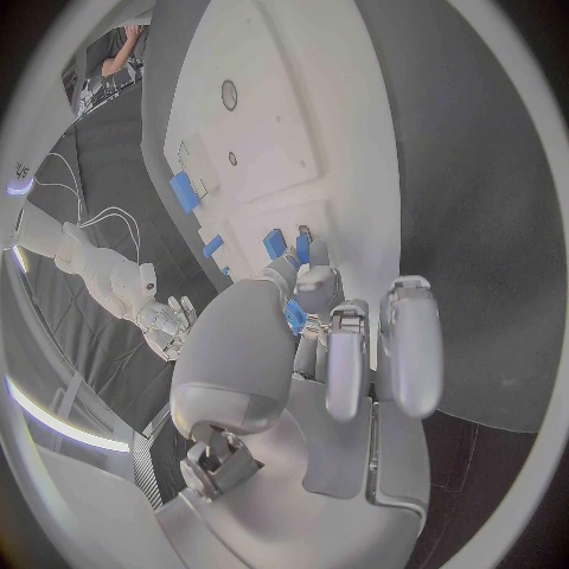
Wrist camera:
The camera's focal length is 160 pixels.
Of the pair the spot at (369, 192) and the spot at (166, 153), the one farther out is the spot at (166, 153).
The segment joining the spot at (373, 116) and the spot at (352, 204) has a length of 4.8 centimeters.
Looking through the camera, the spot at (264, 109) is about 8.7 centimeters away.
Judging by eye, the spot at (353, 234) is 11.4 centimeters from the camera.
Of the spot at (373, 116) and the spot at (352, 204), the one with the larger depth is the spot at (352, 204).
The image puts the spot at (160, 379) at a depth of 90.7 centimeters.
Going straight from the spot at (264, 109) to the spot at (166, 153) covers 30.6 centimeters.
